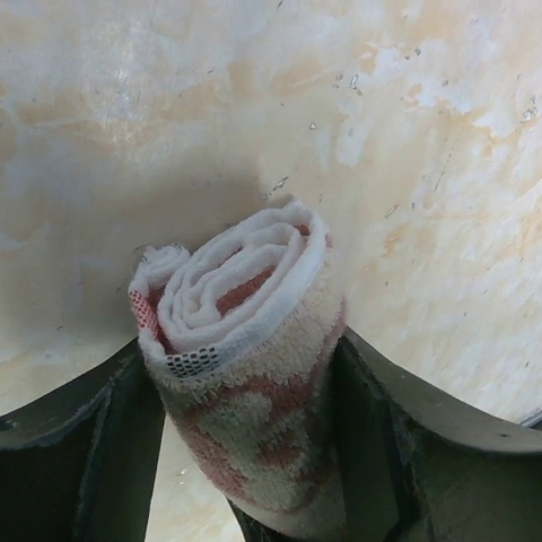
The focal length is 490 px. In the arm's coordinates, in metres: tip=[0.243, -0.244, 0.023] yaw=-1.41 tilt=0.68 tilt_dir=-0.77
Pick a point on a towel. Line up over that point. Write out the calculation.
Towel: pixel (238, 302)
Spot straight below the gripper: (245, 334)
Offset right in the image ≈ -0.013 m
Offset up in the image ≈ 0.025 m
Image right, in the arm's axes = (cos(yaw), sin(yaw)) = (cos(-1.41), sin(-1.41)) = (0.160, -0.987)
Image up, in the arm's axes = (-sin(yaw), cos(yaw)) = (0.987, 0.160)
Move = offset right × image right + offset up × image up = -0.013 × (0.160, -0.987) + 0.025 × (0.987, 0.160) = (0.023, 0.017) m
Goal = tip + move = (0.243, -0.244) + (0.023, 0.017) = (0.266, -0.227) m
Distance to move = √(0.023² + 0.017²) = 0.029 m
Lined up before the move (within 0.02 m)? 0.029 ≥ 0.02, so no
